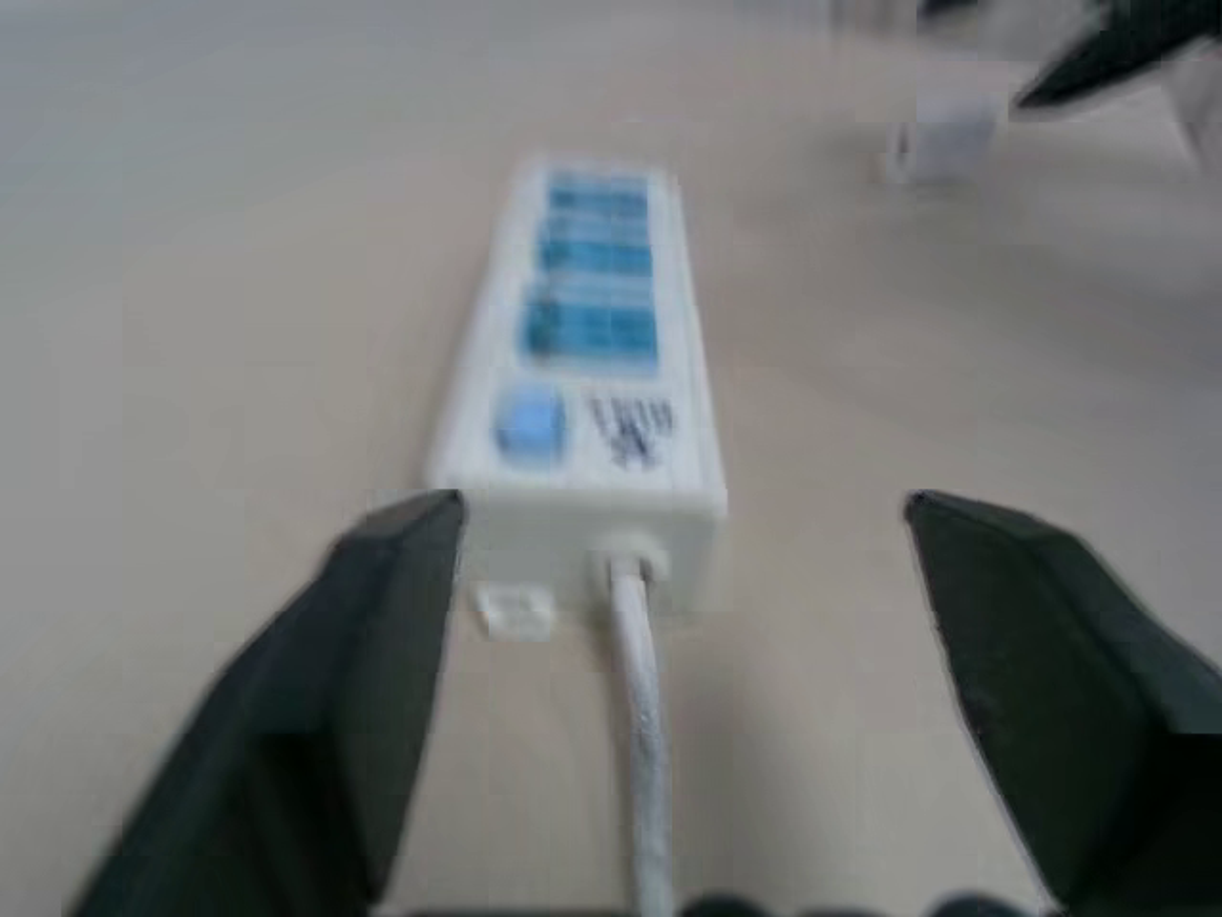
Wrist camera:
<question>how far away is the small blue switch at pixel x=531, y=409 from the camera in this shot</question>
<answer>Depth: 16 centimeters.</answer>
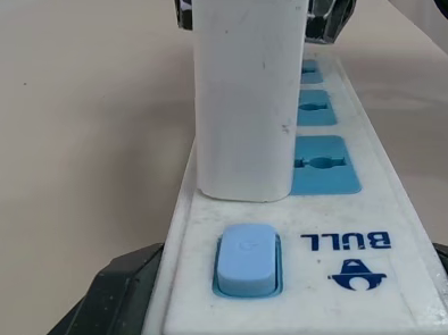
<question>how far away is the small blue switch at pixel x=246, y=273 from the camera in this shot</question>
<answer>Depth: 8 centimeters.</answer>
